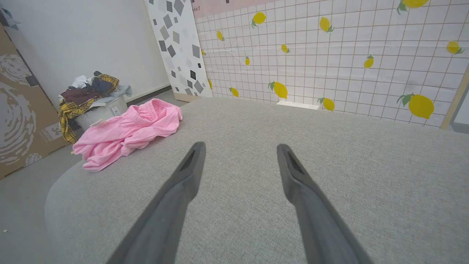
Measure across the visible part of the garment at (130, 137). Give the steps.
True span ≈ 8.2 cm
Endpoints: (119, 115), (136, 149)
Span in the image = √((136 − 119)² + (149 − 115)²) = 38 px
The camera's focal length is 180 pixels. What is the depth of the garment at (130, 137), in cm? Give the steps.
Depth = focal length × true span / span in the image = 180 × 8.2 / 38 = 38.8 cm
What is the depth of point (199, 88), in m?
1.412
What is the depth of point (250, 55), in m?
0.994
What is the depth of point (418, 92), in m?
0.628
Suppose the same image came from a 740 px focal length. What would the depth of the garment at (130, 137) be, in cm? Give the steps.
Depth = focal length × true span / span in the image = 740 × 8.2 / 38 = 159.7 cm
